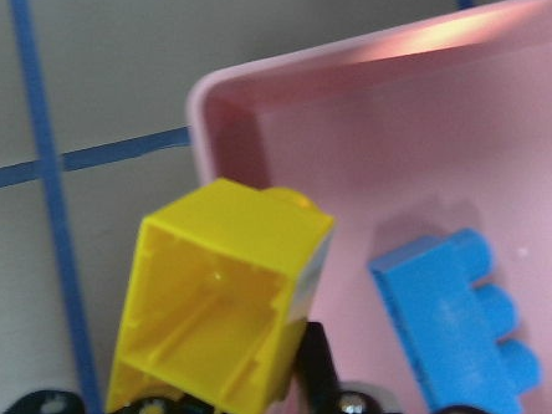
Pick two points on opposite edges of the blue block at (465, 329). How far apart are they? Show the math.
True size ~ 5.9 cm
Edge pixels: (407, 354), (514, 308)
Size in pixels = sqrt((514 - 407)**2 + (354 - 308)**2) = 116 px
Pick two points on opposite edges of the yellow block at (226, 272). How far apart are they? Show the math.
True size ~ 5.1 cm
Edge pixels: (199, 398), (245, 187)
Size in pixels = sqrt((245 - 199)**2 + (398 - 187)**2) = 216 px
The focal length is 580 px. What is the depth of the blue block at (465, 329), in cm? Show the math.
Depth = focal length * true size / size in pixels = 580 * 5.9 / 116 = 29.5 cm
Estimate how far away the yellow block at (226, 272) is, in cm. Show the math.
Depth = focal length * true size / size in pixels = 580 * 5.1 / 216 = 13.7 cm
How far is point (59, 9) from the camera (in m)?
0.318
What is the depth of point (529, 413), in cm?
31.9
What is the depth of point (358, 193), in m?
0.319
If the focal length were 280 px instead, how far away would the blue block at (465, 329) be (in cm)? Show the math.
Depth = focal length * true size / size in pixels = 280 * 5.9 / 116 = 14.2 cm
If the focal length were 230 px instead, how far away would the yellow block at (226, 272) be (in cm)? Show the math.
Depth = focal length * true size / size in pixels = 230 * 5.1 / 216 = 5.4 cm
